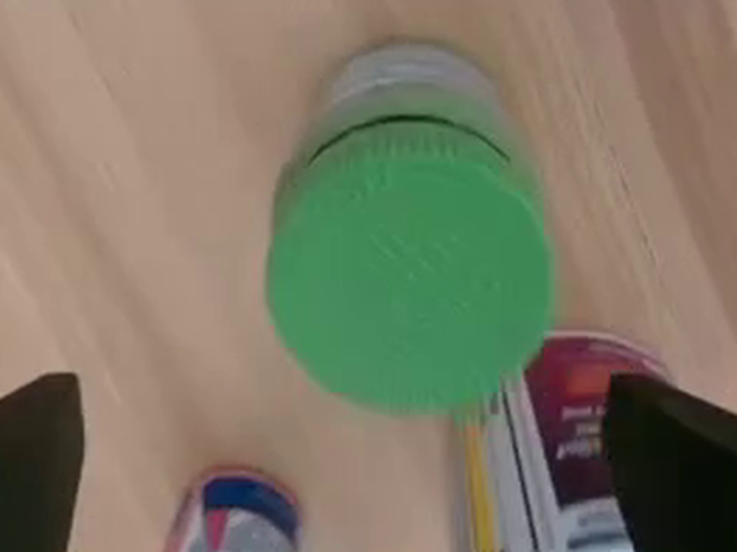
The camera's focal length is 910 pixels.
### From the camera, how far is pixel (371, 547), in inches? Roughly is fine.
Estimated at 11in.

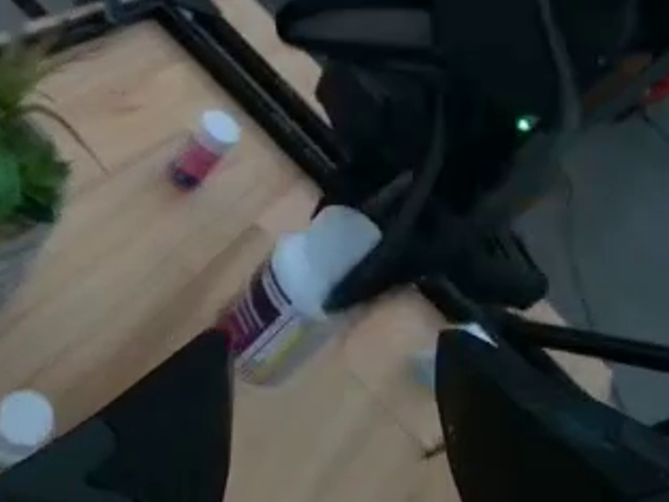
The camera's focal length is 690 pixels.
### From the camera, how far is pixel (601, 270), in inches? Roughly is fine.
Estimated at 129in.

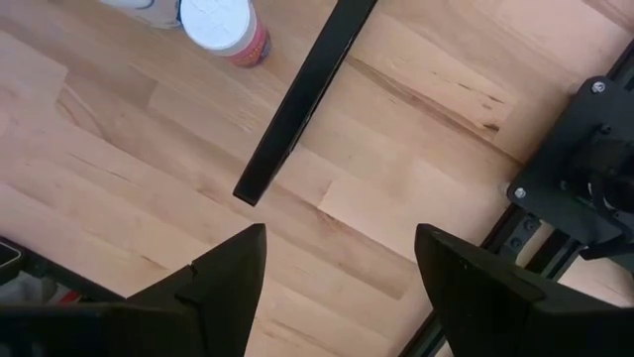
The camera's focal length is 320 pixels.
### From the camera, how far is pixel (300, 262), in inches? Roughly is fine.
Estimated at 13in.

